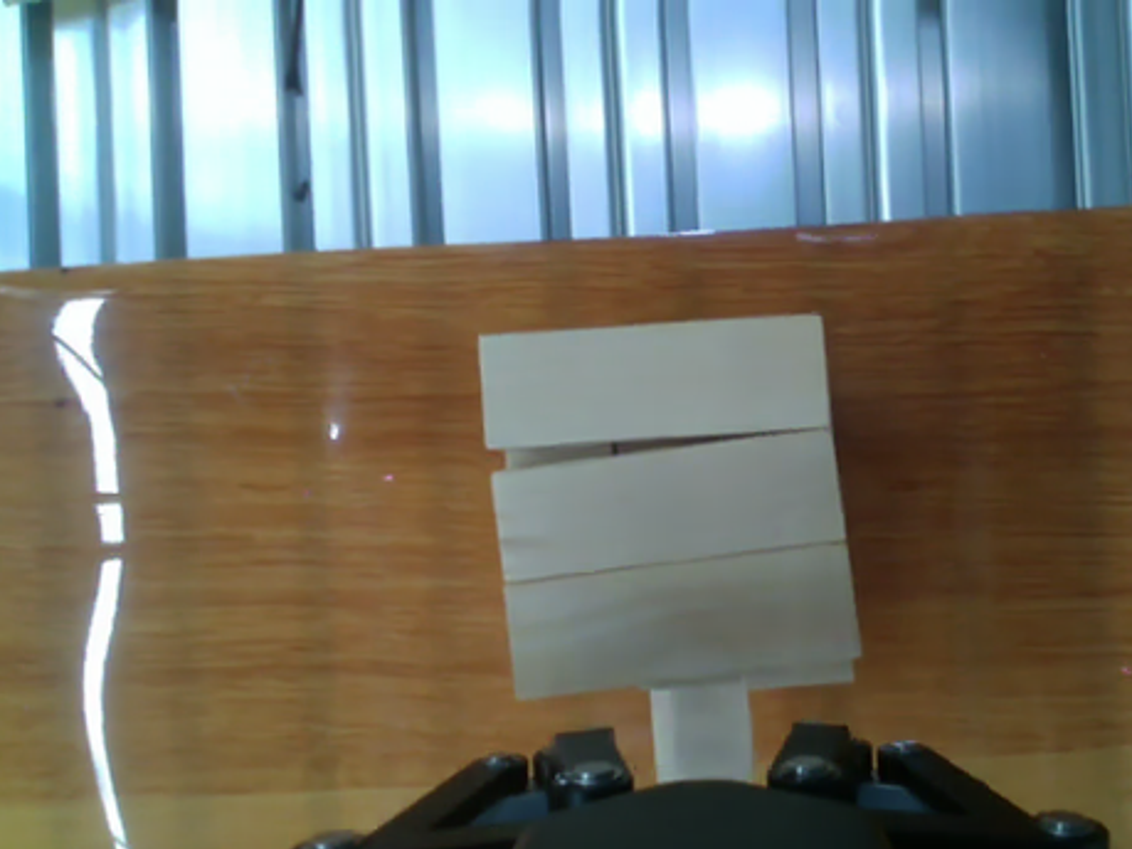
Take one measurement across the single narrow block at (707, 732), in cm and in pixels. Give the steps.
True size ≈ 2.4 cm
Endpoints: (655, 737), (751, 729)
Apparent size = sqrt((751 - 655)^2 + (737 - 729)^2) = 96 px
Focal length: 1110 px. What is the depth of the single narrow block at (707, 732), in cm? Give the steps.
Depth = focal length * true size / apparent size = 1110 * 2.4 / 96 = 27.8 cm
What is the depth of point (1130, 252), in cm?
34.1
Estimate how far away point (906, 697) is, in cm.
33.9
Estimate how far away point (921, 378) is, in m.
0.341
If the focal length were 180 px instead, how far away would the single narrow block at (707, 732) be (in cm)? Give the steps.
Depth = focal length * true size / apparent size = 180 * 2.4 / 96 = 4.5 cm
